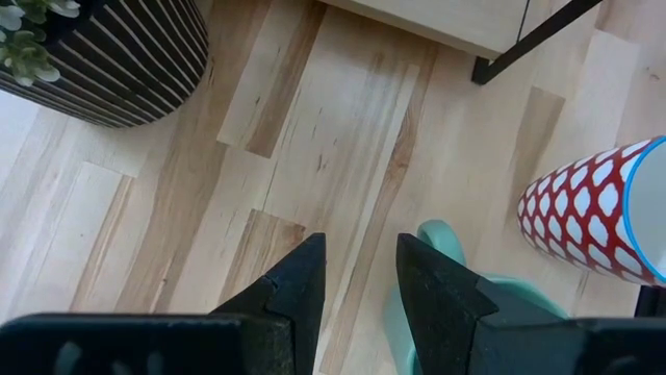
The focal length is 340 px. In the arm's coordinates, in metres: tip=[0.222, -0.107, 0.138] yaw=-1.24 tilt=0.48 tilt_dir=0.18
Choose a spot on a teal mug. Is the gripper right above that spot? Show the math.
Teal mug: at (435, 233)
Spot straight below the gripper: (334, 241)
Gap right in the picture: about 0.052 m
Gap up in the picture: about 0.004 m
Picture right, in the arm's axes = (cos(yaw), sin(yaw)) = (cos(-1.24), sin(-1.24)) = (0.325, -0.946)
Picture up, in the arm's axes = (-sin(yaw), cos(yaw)) = (0.946, 0.325)
Move = gap right * picture right + gap up * picture up = 0.052 * (0.325, -0.946) + 0.004 * (0.946, 0.325) = (0.021, -0.048) m
New position = tip + move = (0.222, -0.107) + (0.021, -0.048) = (0.243, -0.155) m
Distance to move = sqrt(0.021^2 + (-0.048)^2) = 0.052 m
Lined up (within 0.02 m)? 0.052 >= 0.02, so no
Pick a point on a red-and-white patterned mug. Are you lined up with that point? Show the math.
Red-and-white patterned mug: at (593, 206)
Spot straight below the gripper: (334, 241)
Gap right in the picture: about 0.137 m
Gap up in the picture: about 0.018 m
Picture right, in the arm's axes = (cos(yaw), sin(yaw)) = (cos(-1.24), sin(-1.24)) = (0.325, -0.946)
Picture up, in the arm's axes = (-sin(yaw), cos(yaw)) = (0.946, 0.325)
Move = gap right * picture right + gap up * picture up = 0.137 * (0.325, -0.946) + 0.018 * (0.946, 0.325) = (0.062, -0.124) m
New position = tip + move = (0.222, -0.107) + (0.062, -0.124) = (0.284, -0.231) m
Distance to move = sqrt(0.062^2 + (-0.124)^2) = 0.139 m
Lined up (within 0.02 m)? 0.139 >= 0.02, so no
